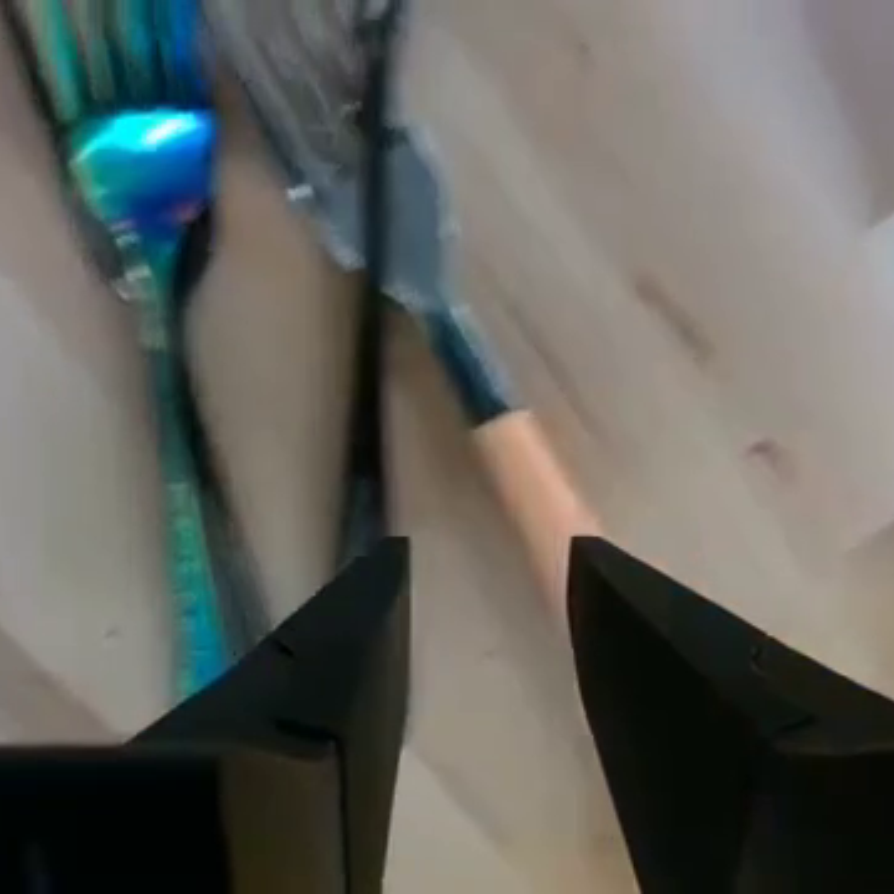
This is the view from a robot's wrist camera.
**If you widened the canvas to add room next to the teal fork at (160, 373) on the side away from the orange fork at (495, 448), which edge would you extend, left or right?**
Left.

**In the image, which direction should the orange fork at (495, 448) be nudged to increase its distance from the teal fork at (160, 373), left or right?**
Right.

